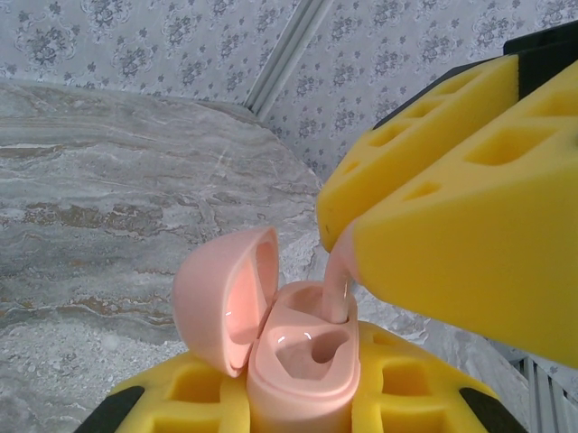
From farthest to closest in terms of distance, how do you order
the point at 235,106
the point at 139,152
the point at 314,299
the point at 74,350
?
1. the point at 235,106
2. the point at 139,152
3. the point at 74,350
4. the point at 314,299

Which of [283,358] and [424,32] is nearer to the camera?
[283,358]

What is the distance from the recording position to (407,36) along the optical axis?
61.9cm

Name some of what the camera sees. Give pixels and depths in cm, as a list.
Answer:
- whitish-pink earbud (339,287): 7.4 cm

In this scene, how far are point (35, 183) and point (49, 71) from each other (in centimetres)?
21.7

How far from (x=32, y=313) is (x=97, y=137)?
23.8 cm

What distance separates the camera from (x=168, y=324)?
0.954 feet

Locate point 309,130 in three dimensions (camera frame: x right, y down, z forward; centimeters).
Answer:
(4.7, -18.5, 75.9)

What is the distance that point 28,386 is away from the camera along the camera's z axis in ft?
0.69

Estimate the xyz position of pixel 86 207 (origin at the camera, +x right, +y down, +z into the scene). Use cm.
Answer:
(-18.8, -0.8, 32.9)

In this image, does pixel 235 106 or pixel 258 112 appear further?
pixel 258 112

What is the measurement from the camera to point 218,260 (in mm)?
64

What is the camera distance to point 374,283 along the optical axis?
0.06 meters

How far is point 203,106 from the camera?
0.63 m

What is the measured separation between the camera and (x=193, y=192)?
0.44 metres

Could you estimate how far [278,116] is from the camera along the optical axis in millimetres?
795

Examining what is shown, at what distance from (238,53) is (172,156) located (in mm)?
314

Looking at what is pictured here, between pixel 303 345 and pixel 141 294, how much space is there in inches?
10.24
